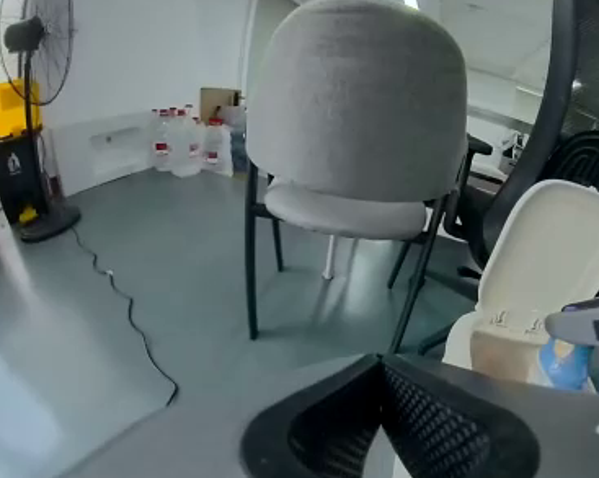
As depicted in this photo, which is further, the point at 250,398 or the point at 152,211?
the point at 152,211

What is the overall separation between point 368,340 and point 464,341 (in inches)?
19.73

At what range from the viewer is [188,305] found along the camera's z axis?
866mm

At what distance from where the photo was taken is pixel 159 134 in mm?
1974

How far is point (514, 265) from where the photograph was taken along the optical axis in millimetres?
245

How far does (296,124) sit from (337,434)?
1.141 feet

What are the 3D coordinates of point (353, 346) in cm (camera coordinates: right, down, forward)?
(15.2, 33.6, 71.6)

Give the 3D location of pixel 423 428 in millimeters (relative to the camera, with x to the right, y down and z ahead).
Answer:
(39, 68, 67)

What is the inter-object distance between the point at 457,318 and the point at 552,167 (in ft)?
2.193

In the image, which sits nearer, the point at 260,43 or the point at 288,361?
the point at 288,361

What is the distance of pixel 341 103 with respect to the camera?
0.283m

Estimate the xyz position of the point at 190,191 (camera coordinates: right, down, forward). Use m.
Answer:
(-0.781, -0.325, 1.768)

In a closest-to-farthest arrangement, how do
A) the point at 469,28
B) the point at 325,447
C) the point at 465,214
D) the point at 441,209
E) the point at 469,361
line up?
the point at 325,447
the point at 469,361
the point at 441,209
the point at 465,214
the point at 469,28

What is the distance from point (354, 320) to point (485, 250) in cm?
51.1

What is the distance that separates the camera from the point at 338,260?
1109mm

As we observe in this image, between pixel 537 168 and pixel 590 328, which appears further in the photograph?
pixel 537 168

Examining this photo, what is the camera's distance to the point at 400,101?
264 millimetres

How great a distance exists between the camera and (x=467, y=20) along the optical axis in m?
2.412

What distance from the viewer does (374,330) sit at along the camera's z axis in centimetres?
76.6

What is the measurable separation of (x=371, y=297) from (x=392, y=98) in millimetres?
768

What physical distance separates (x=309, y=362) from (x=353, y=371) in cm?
66.1

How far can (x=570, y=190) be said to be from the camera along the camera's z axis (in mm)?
169

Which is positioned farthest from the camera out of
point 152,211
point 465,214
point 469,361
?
point 152,211
